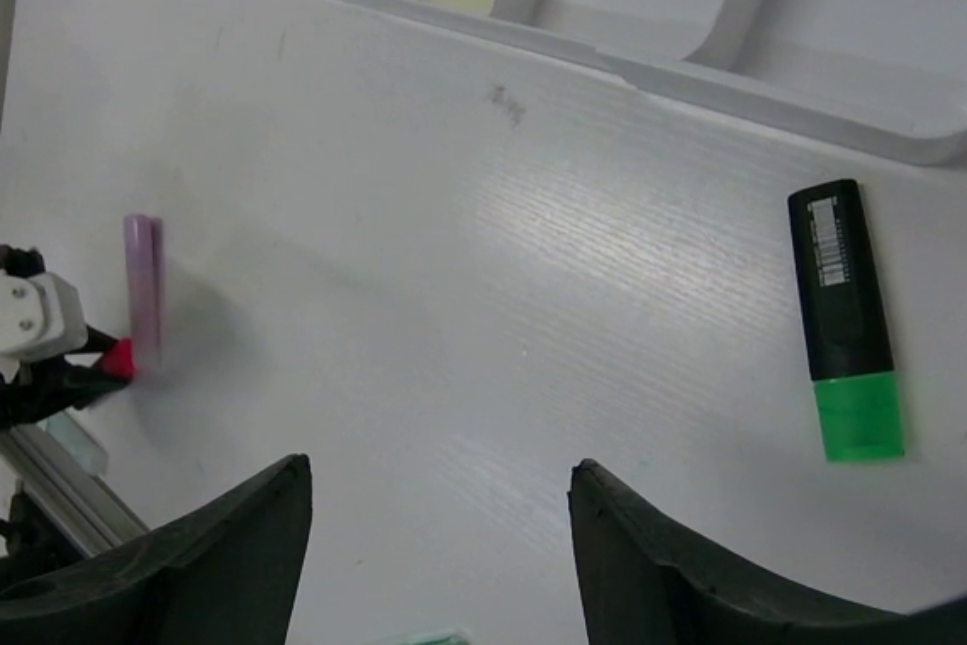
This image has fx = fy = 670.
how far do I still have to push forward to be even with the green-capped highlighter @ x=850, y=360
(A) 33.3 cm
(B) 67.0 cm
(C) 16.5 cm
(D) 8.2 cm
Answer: D
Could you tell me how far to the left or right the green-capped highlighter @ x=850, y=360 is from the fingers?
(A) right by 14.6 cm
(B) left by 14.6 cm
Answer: A
